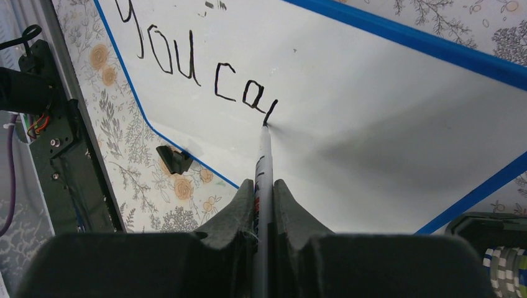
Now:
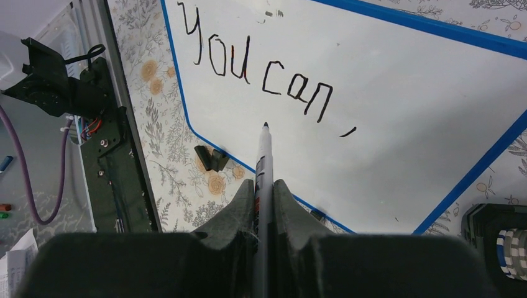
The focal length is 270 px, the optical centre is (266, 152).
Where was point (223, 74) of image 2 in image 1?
[170, 72]
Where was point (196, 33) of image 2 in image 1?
[132, 21]
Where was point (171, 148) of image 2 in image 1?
[132, 147]
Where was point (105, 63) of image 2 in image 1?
[47, 46]
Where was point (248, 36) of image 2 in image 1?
[190, 30]
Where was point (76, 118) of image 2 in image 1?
[20, 113]
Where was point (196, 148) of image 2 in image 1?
[158, 149]
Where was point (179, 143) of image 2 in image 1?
[140, 142]
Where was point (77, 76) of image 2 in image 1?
[16, 63]
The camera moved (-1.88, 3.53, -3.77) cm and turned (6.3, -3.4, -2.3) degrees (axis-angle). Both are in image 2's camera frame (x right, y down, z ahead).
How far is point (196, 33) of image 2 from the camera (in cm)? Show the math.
Match in image 1: (132, 21)
Lens distortion: small
Corrected for the turn = (132, 21) rotated by (-6.3, 3.4, 2.3) degrees = (161, 54)
Parallax in x = 161 − 196 = -35 px
Pixels from centre = 161 − 266 = -105 px
Depth = (focal length × move right − pixels from centre × move ahead) / parallax = (270 × (-1.88) − (-105) × (-3.77)) / (-35) = (-507.6 − 395.85) / (-35) = -903.45 / (-35) = 25.8 cm
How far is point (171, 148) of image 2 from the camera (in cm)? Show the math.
Match in image 1: (132, 147)
Lens distortion: small
Corrected for the turn = (132, 147) rotated by (-6.3, 3.4, 2.3) degrees = (151, 172)
Parallax in y = 172 − 148 = 24 px
Pixels from centre = 172 − 152 = 20 px
Depth = (focal length × move down − pixels from centre × move ahead) / parallax = (270 × 3.53 − 20 × (-3.77)) / 24 = (953.1 − (-75.4)) / 24 = 1028.5 / 24 = 42.9 cm
